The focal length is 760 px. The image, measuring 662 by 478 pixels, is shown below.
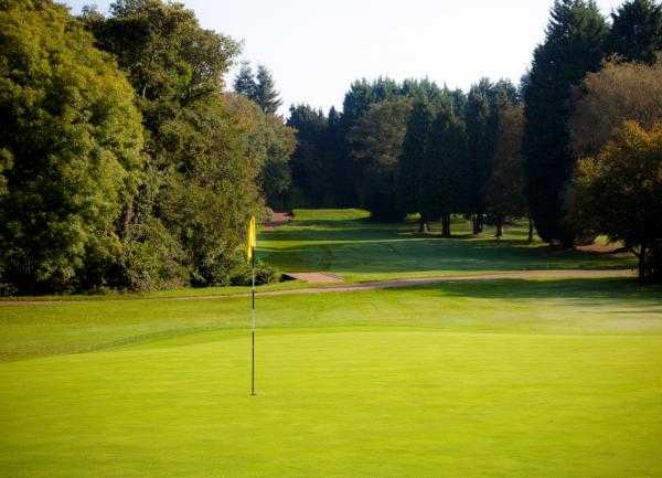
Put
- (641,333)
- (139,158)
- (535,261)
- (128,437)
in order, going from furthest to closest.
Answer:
1. (535,261)
2. (139,158)
3. (641,333)
4. (128,437)

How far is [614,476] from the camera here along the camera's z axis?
24.9 feet

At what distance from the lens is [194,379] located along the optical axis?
43.8 ft

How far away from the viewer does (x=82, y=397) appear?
472 inches

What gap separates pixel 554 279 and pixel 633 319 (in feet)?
62.7

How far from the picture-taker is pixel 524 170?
73062mm

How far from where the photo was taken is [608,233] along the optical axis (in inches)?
1738

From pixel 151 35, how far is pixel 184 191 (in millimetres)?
9261

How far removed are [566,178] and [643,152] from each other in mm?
25932

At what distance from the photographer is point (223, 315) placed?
34594 mm

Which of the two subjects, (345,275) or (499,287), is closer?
(499,287)

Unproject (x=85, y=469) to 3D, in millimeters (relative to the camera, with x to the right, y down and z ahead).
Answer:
(-2600, 2442, 8039)

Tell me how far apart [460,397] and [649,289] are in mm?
33846

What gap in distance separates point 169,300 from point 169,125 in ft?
36.0

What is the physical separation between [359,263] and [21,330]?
35.4 m

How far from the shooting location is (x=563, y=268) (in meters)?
56.2

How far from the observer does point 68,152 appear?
35531 millimetres

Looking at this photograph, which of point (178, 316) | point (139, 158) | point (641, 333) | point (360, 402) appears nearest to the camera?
point (360, 402)

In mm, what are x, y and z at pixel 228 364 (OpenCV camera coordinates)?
(-2029, 2501, 15094)

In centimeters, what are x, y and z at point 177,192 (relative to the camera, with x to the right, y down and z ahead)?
(-925, -279, 4562)

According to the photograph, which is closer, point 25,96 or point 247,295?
point 25,96

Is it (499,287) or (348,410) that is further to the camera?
(499,287)

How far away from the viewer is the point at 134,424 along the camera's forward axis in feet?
33.0
